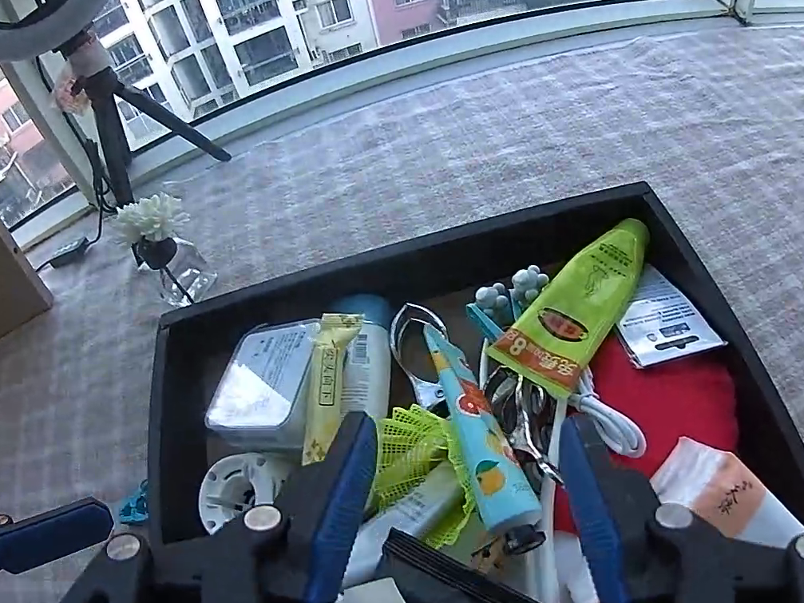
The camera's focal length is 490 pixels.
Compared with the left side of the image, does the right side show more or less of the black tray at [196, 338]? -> less
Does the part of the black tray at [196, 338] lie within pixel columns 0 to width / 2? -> yes
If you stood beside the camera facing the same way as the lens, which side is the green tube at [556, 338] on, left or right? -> right
